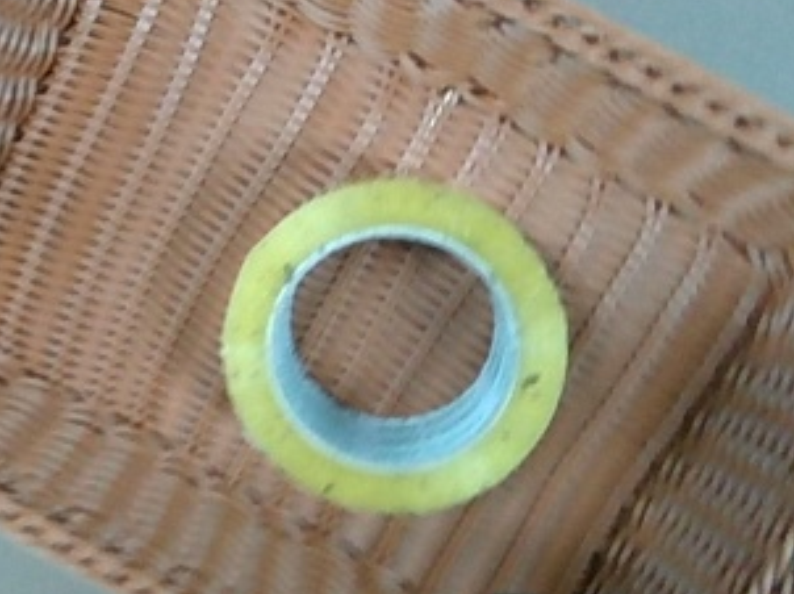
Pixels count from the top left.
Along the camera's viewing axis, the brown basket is thirty-eight centimetres out.
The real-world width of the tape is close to eleven centimetres.
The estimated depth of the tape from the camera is thirty-four centimetres.
